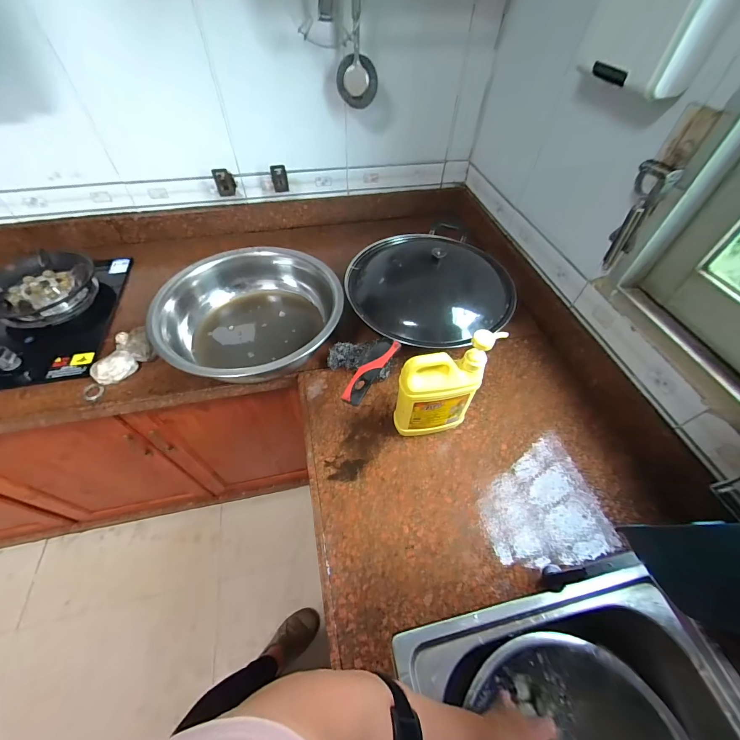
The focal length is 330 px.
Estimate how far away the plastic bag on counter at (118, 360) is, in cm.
68.4
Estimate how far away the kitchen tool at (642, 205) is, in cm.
53.5
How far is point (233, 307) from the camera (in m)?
0.669
